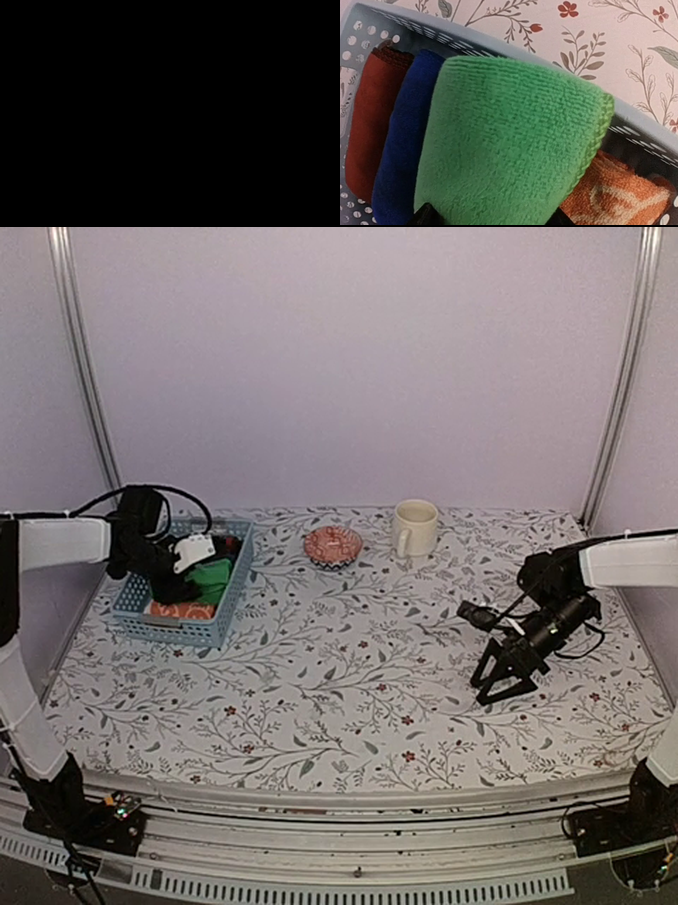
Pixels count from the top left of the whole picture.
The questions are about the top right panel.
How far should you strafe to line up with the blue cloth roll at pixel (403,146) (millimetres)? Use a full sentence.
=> Compared with the fingertips, the blue cloth roll at pixel (403,146) sits off to the side by 55 mm to the left.
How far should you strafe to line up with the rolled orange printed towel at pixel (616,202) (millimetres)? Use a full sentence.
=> Compared with the fingertips, the rolled orange printed towel at pixel (616,202) sits off to the side by 60 mm to the right.
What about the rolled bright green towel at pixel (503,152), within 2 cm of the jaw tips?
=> nope
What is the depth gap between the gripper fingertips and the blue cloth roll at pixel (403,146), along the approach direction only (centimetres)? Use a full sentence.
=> The remaining forward travel before the fingers are even with the blue cloth roll at pixel (403,146) is 4.1 cm.
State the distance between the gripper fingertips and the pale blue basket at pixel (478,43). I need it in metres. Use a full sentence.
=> The pale blue basket at pixel (478,43) is located 0.079 m from the end effector's fingertips.
